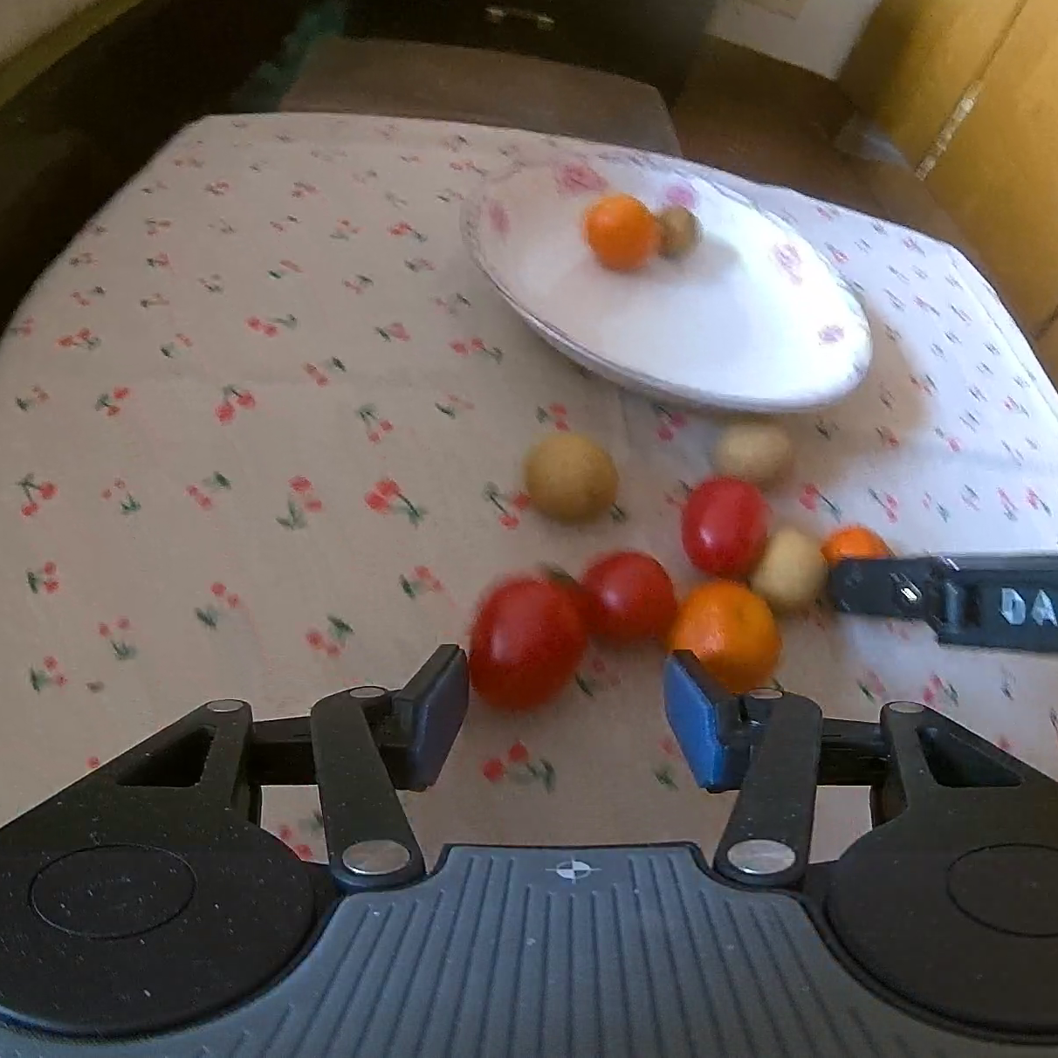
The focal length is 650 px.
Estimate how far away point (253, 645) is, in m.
0.164
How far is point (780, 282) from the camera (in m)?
0.311
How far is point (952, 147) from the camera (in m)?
0.860
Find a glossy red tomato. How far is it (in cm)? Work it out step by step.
Location: (629, 591)
Edges: (620, 550), (638, 640)
Apparent size = √((638 - 620)² + (640 - 550)²) = 92 px
True size ≈ 2.6 cm
Distance from the camera = focal length × true size / apparent size = 650 × 2.6 / 92 = 18.4 cm
